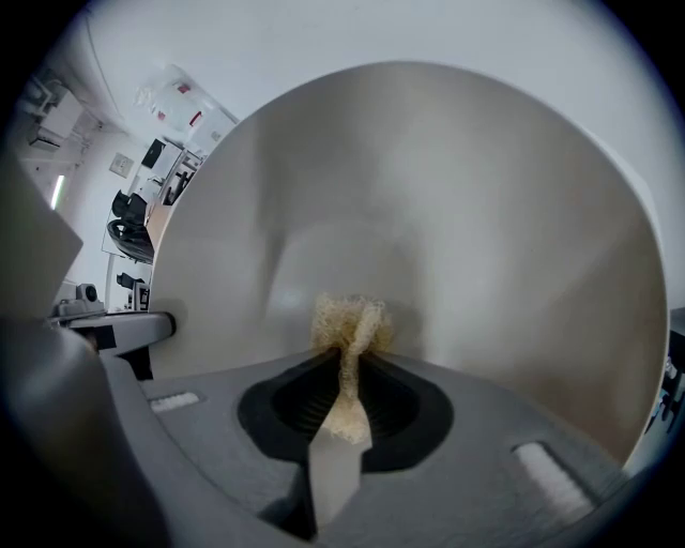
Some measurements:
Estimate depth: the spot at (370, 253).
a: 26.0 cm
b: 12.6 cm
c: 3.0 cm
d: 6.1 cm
b
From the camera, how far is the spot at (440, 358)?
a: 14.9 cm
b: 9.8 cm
b
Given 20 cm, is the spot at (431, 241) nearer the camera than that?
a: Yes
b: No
a
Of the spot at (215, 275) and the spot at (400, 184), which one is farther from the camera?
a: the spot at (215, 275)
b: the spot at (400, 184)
a
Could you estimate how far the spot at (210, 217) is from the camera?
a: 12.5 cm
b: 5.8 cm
a
